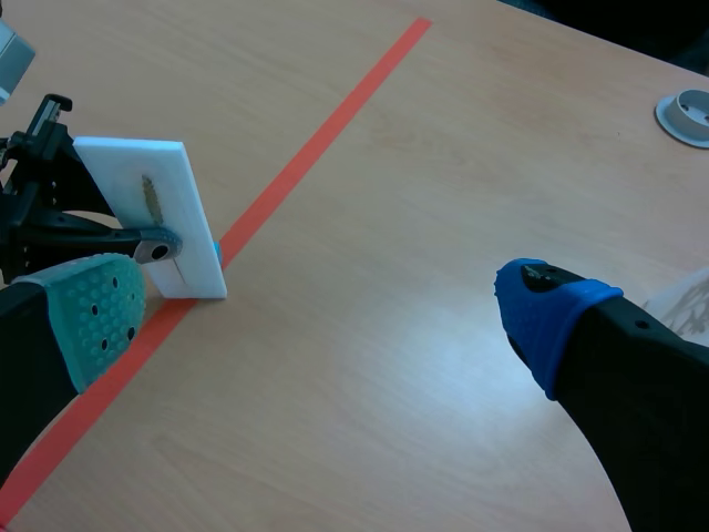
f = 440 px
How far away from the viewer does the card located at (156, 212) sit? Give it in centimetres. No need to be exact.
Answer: 25 centimeters.
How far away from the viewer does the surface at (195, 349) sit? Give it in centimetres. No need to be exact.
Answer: 32 centimeters.
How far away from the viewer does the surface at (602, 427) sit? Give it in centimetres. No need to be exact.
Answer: 9 centimeters.
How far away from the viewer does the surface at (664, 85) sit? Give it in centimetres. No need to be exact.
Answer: 50 centimeters.
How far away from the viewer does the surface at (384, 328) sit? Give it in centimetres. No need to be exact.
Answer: 33 centimeters.
